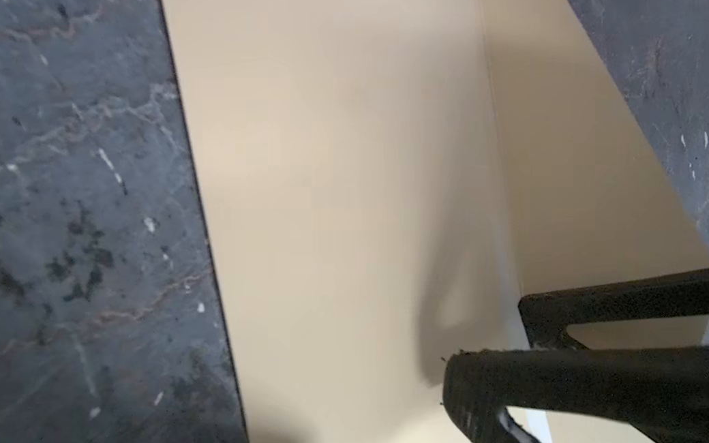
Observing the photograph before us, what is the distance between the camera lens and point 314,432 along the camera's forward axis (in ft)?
0.326

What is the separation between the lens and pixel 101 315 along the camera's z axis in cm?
7.4

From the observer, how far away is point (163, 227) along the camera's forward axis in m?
0.084

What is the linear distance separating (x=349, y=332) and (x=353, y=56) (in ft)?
0.209

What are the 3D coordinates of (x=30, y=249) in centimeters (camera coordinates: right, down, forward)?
(-5.2, 0.4, 6.9)

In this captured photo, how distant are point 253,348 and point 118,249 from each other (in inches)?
1.28

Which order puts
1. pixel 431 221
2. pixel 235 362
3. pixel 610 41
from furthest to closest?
pixel 610 41 → pixel 431 221 → pixel 235 362

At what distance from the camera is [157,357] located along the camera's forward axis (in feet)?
0.261

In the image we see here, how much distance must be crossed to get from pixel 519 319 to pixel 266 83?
112 millimetres

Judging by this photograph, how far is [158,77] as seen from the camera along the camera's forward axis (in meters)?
0.086

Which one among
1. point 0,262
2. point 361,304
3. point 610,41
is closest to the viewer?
point 0,262

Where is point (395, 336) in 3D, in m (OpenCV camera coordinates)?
(0.010, 0.028, 0.119)

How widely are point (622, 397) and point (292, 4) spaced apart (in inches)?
3.97

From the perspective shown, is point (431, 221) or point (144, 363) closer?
point (144, 363)

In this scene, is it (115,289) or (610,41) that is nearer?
(115,289)

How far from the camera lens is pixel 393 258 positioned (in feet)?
0.397

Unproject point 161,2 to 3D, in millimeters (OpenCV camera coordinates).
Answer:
(-37, -39, 88)

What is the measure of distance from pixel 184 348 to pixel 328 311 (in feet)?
0.114

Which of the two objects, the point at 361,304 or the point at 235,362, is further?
the point at 361,304

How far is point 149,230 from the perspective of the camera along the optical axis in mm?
82

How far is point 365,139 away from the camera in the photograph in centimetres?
11.8

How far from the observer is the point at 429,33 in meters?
0.140

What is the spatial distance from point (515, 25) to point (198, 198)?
4.70 inches
